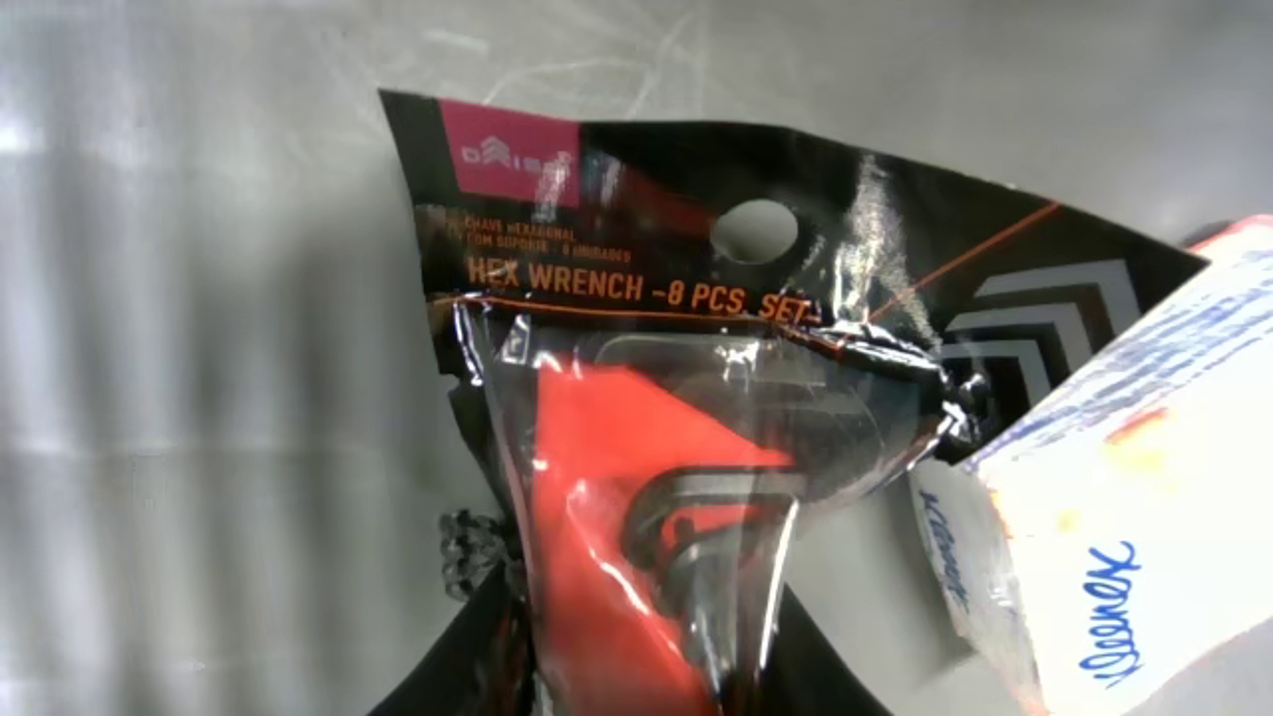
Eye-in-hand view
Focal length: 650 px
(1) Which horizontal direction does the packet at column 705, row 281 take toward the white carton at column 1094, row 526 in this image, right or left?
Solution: Right.
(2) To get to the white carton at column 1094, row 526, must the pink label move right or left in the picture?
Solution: Right.
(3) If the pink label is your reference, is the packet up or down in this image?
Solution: Down.
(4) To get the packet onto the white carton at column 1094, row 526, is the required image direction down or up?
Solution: Down.
